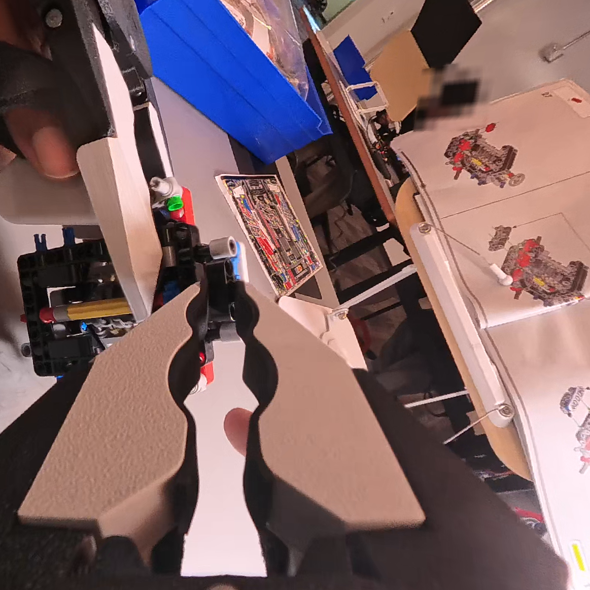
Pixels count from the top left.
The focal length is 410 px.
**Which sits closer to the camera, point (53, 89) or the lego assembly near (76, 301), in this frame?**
point (53, 89)

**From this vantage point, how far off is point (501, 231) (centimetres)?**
roughly 45.7 centimetres

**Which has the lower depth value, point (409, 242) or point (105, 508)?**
point (105, 508)

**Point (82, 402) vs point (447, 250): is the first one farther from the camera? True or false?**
false

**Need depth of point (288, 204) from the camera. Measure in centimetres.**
roughly 65.0 centimetres

